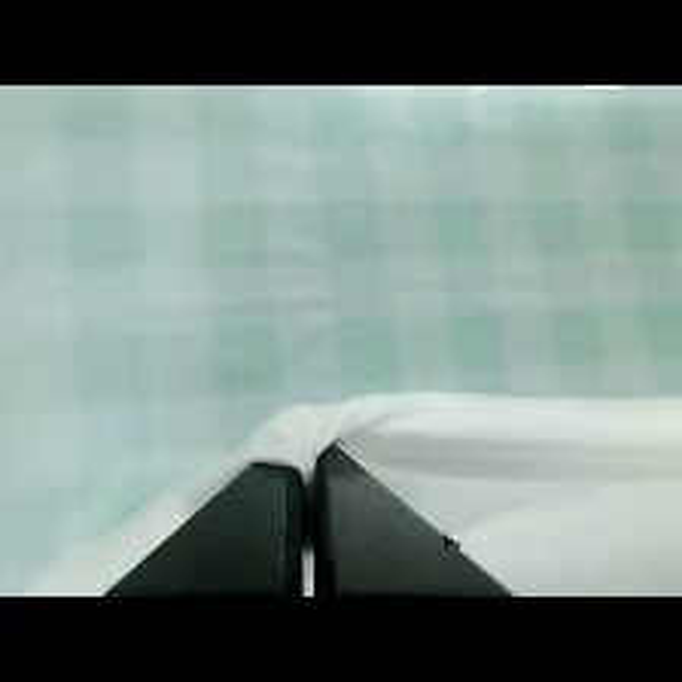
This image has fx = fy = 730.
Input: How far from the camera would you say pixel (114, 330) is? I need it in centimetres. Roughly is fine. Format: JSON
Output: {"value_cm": 40}
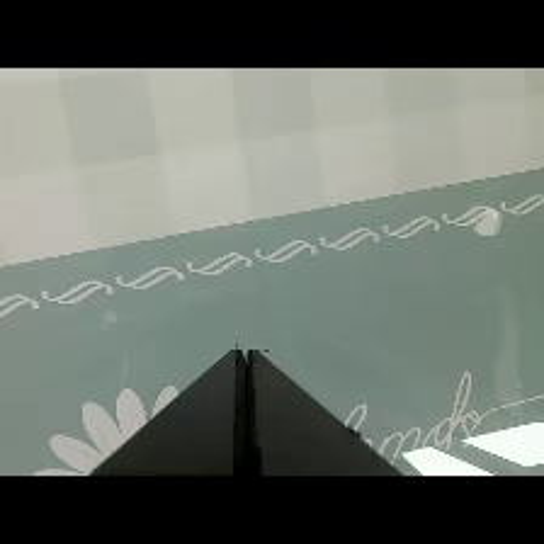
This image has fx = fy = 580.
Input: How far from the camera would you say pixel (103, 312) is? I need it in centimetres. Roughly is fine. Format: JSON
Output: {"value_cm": 28}
